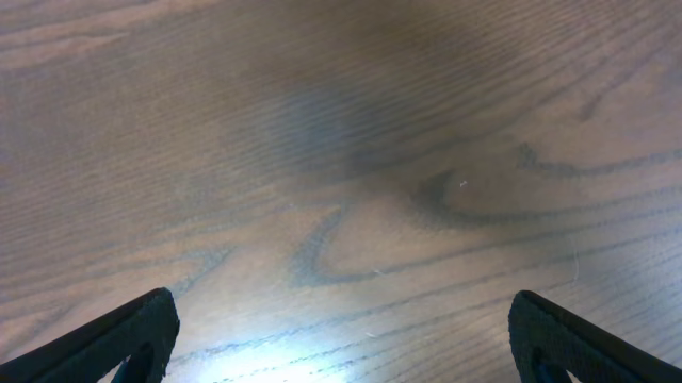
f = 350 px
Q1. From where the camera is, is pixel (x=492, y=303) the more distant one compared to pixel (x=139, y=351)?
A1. Yes

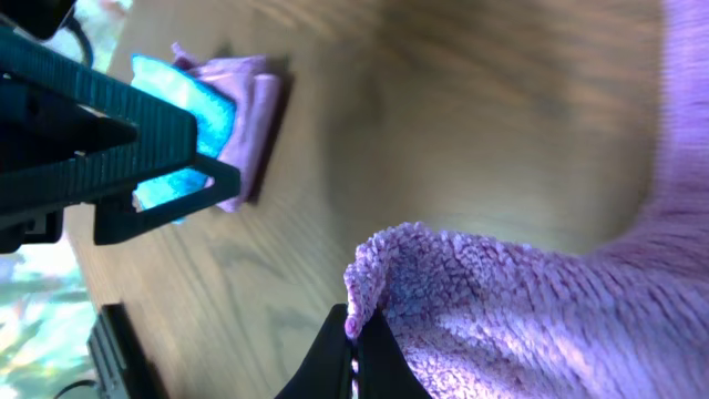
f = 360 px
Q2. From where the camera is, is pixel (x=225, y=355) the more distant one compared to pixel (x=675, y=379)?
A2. Yes

